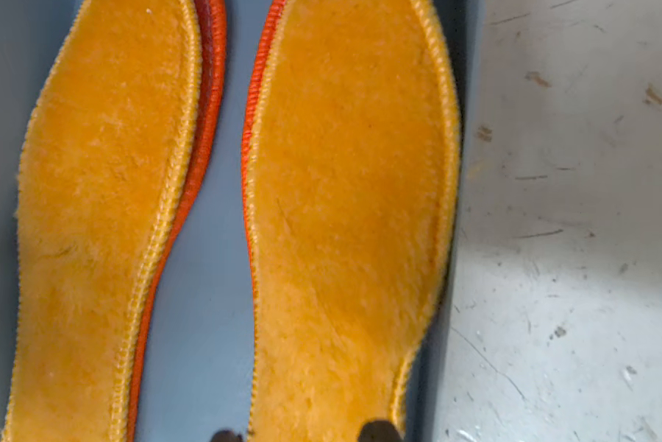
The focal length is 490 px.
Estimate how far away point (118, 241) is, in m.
0.192
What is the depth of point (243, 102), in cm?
19.9
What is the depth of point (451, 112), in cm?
15.0
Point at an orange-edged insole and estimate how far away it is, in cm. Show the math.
Location: (353, 104)
Opposite edges: (253, 282), (442, 282)
Size in the image = 442 - 253 = 189 px
Real size ~ 6.2 cm
Depth = focal length * real size / size in the image = 490 * 6.2 / 189 = 16.1 cm
